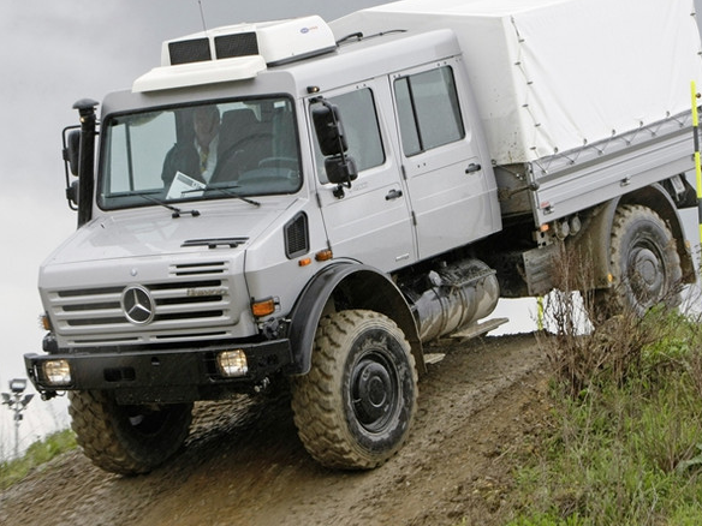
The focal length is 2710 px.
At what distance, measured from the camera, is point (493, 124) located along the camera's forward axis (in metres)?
23.0

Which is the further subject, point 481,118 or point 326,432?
point 481,118

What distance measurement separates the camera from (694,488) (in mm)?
17509

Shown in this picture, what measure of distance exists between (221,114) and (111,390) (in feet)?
7.15

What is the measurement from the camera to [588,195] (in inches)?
977

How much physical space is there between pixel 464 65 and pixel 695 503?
6.80m

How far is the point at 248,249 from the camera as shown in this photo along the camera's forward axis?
17666 mm

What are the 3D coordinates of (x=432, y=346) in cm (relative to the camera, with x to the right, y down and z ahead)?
(73, 75, 2442)

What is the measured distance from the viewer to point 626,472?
17.6 meters

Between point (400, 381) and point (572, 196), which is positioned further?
point (572, 196)

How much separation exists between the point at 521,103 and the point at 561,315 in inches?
131

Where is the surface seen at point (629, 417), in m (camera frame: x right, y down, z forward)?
(1.99, 1.11, 19.43)

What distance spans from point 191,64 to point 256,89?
3.29 ft

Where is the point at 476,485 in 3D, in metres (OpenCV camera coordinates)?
(0.85, 1.50, 18.28)

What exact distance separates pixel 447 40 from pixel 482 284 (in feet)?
6.83

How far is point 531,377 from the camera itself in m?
22.2

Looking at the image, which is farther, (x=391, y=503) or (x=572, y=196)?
(x=572, y=196)

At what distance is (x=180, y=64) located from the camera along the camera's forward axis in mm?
20735

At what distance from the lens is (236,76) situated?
63.9 feet

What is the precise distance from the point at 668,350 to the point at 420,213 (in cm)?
223

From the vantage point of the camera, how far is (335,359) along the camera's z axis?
1845 cm
